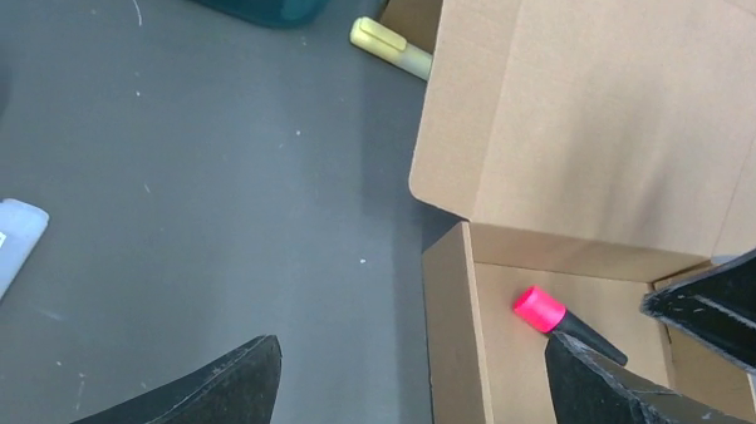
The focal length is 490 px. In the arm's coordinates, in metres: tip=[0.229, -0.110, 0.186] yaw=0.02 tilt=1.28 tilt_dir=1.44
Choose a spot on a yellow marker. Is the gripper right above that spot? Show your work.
Yellow marker: pixel (369, 35)
Spot straight below the gripper: (288, 411)
Error right in the picture ≈ 0.033 m
Error up in the picture ≈ 0.297 m
Picture right, in the arm's axes = (cos(yaw), sin(yaw)) = (cos(0.02), sin(0.02)) = (1.000, 0.020)
Picture up, in the arm's axes = (-sin(yaw), cos(yaw)) = (-0.020, 1.000)
Move = error right × picture right + error up × picture up = 0.033 × (1.000, 0.020) + 0.297 × (-0.020, 1.000) = (0.027, 0.298) m
New position = tip + move = (0.229, -0.110) + (0.027, 0.298) = (0.256, 0.188) m
Length of the move = √(0.027² + 0.298²) = 0.299 m
Lined up (within 0.02 m)? 0.299 ≥ 0.02, so no
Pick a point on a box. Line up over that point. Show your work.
Box: pixel (612, 129)
Spot straight below the gripper: (288, 411)
Error right in the picture ≈ 0.183 m
Error up in the picture ≈ 0.188 m
Picture right, in the arm's axes = (cos(yaw), sin(yaw)) = (cos(0.02), sin(0.02)) = (1.000, 0.020)
Picture up, in the arm's axes = (-sin(yaw), cos(yaw)) = (-0.020, 1.000)
Move = error right × picture right + error up × picture up = 0.183 × (1.000, 0.020) + 0.188 × (-0.020, 1.000) = (0.179, 0.192) m
New position = tip + move = (0.229, -0.110) + (0.179, 0.192) = (0.408, 0.082) m
Length of the move = √(0.179² + 0.192²) = 0.262 m
Lined up to begin with (within 0.02 m)? 0.262 ≥ 0.02, so no
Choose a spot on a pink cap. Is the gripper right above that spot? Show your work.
Pink cap: pixel (536, 307)
Spot straight below the gripper: (288, 411)
Error right in the picture ≈ 0.180 m
Error up in the picture ≈ 0.085 m
Picture right, in the arm's axes = (cos(yaw), sin(yaw)) = (cos(0.02), sin(0.02)) = (1.000, 0.020)
Picture up, in the arm's axes = (-sin(yaw), cos(yaw)) = (-0.020, 1.000)
Move = error right × picture right + error up × picture up = 0.180 × (1.000, 0.020) + 0.085 × (-0.020, 1.000) = (0.178, 0.089) m
New position = tip + move = (0.229, -0.110) + (0.178, 0.089) = (0.407, -0.021) m
Length of the move = √(0.178² + 0.089²) = 0.199 m
Lined up (within 0.02 m)? 0.199 ≥ 0.02, so no
